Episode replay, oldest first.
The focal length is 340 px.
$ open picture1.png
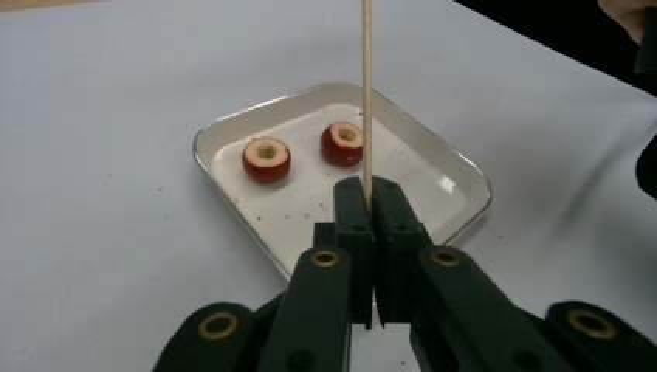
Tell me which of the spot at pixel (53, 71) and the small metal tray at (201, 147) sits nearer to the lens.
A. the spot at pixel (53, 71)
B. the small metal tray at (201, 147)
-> B
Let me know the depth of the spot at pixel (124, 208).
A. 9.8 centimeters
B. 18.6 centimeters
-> B
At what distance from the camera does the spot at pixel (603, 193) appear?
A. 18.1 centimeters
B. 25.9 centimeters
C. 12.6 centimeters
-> B
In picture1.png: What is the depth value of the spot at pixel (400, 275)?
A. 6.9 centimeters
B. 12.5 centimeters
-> A
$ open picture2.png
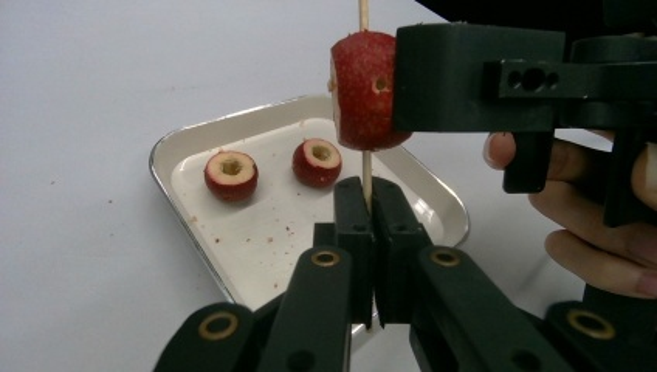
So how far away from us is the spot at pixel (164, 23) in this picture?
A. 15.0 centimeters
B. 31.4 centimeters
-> B
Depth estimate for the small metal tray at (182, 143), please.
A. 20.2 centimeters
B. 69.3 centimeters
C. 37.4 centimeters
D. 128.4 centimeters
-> A
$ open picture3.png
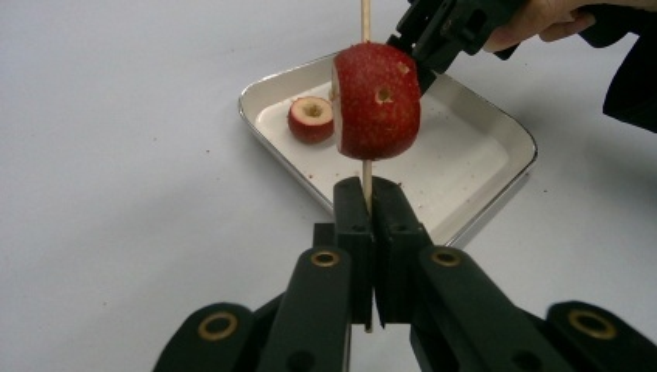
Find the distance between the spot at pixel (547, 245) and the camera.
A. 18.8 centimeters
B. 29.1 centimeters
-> A
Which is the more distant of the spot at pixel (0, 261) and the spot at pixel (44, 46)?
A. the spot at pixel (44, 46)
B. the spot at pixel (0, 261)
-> A
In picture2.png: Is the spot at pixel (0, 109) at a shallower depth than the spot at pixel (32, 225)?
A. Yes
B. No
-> B
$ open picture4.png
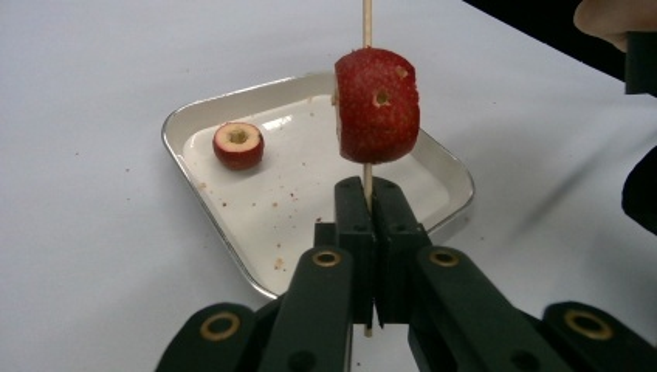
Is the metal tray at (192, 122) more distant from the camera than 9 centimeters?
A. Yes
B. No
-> A
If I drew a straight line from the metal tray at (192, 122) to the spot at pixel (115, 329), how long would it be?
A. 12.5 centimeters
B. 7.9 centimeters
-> A
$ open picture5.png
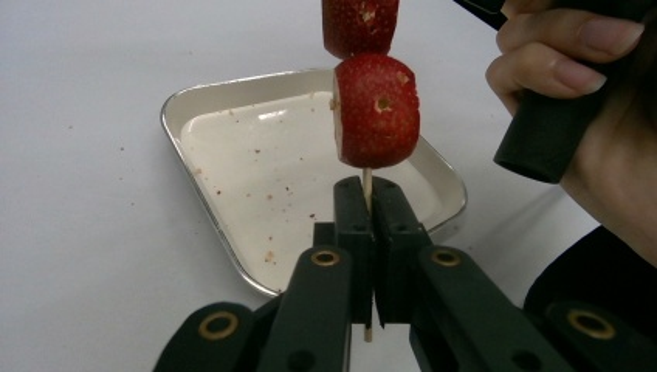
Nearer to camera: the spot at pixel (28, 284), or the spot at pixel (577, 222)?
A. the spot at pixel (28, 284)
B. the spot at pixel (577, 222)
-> A
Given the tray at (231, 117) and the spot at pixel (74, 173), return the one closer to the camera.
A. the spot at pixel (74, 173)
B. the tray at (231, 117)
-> A
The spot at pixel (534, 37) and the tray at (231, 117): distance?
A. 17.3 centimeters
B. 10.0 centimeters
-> A
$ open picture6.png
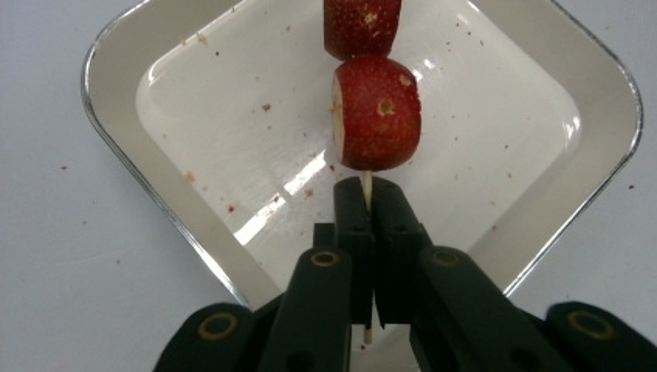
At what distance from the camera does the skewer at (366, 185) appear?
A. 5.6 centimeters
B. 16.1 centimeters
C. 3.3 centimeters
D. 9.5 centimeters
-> D
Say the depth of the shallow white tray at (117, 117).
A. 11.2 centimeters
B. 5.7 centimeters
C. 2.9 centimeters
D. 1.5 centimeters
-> A
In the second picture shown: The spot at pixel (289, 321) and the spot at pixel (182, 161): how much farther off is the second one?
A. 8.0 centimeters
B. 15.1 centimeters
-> B
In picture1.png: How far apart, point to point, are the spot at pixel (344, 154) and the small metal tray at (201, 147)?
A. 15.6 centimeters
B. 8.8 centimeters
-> B
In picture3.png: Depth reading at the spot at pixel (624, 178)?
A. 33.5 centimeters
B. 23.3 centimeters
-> B
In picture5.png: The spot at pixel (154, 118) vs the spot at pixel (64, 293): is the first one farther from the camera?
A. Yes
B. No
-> A
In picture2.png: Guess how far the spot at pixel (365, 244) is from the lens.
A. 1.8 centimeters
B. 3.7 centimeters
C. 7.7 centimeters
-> C
